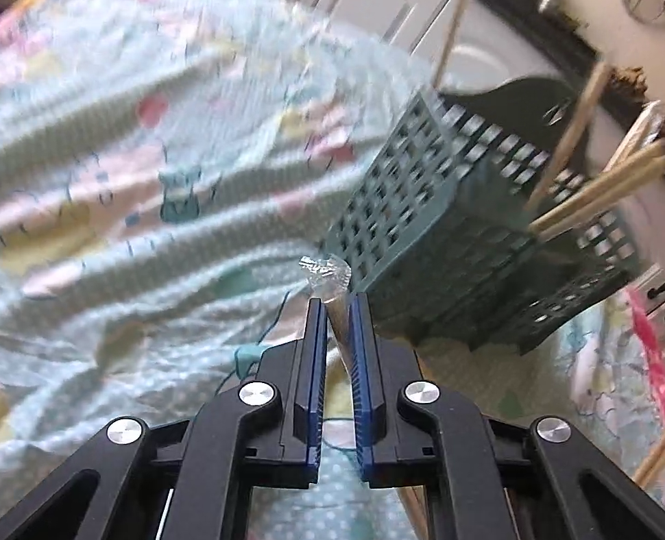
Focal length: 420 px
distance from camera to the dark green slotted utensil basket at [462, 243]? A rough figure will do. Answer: About 0.18 meters
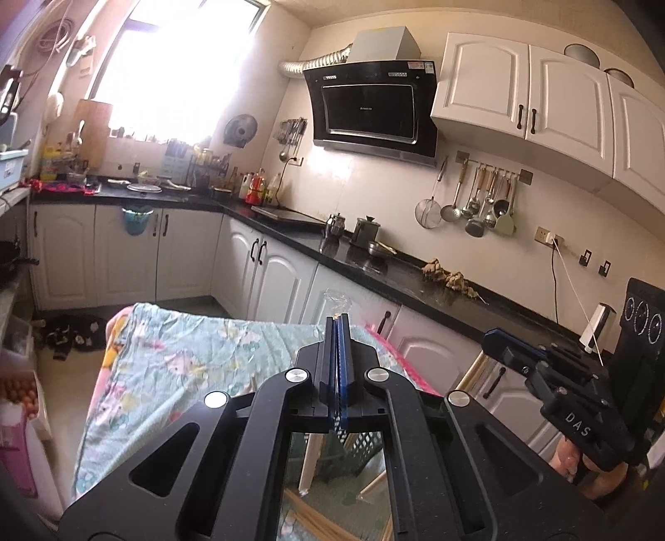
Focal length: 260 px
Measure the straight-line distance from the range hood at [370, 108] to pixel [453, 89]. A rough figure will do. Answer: About 0.52 meters
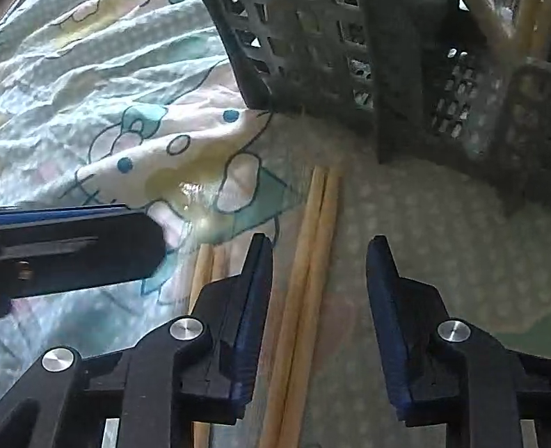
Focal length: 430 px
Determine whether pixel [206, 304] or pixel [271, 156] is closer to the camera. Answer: Pixel [206, 304]
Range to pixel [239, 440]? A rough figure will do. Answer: About 0.12 meters
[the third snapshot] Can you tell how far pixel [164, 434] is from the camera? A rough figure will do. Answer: About 0.06 meters
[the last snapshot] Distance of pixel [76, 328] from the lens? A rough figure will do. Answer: About 0.15 meters
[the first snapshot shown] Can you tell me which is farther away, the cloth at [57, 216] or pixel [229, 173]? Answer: Pixel [229, 173]
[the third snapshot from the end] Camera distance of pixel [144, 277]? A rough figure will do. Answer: About 0.19 meters
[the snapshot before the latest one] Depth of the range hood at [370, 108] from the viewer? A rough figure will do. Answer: About 1.27 meters
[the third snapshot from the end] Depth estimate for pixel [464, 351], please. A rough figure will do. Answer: About 0.27 meters
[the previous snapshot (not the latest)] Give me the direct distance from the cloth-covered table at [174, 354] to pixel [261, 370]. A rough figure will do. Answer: About 0.20 meters
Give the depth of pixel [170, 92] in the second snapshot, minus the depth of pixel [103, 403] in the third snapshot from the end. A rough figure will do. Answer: 1.14 meters
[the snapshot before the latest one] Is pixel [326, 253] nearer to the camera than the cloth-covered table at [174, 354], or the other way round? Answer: The cloth-covered table at [174, 354]
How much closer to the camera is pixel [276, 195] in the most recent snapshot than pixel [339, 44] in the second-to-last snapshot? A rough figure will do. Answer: 1.45 meters
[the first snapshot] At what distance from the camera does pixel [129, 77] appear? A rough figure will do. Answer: About 0.26 meters
